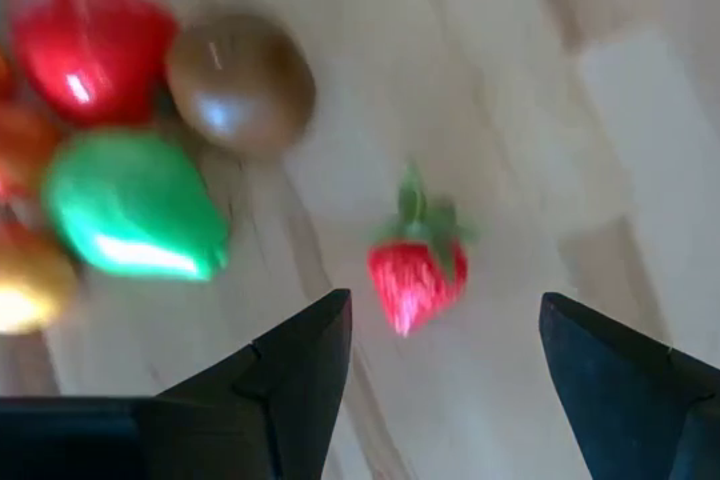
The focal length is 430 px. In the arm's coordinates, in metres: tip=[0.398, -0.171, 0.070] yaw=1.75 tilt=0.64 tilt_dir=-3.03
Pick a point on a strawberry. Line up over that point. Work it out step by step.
Strawberry: at (416, 272)
Going straight down, the gripper lands at: (431, 335)
Error right in the image ≈ -0.007 m
Error up in the image ≈ 0.016 m
Image right, in the arm's axes = (cos(yaw), sin(yaw)) = (cos(1.75), sin(1.75)) = (-0.178, 0.984)
Image up, in the arm's axes = (-sin(yaw), cos(yaw)) = (-0.984, -0.178)
Move = error right × image right + error up × image up = -0.007 × (-0.178, 0.984) + 0.016 × (-0.984, -0.178) = (-0.014, -0.010) m
Goal = tip + move = (0.398, -0.171) + (-0.014, -0.010) = (0.384, -0.181) m
Length of the move = √((-0.014)² + (-0.010)²) = 0.017 m
Lined up already (within 0.02 m)? 0.017 < 0.02, so yes
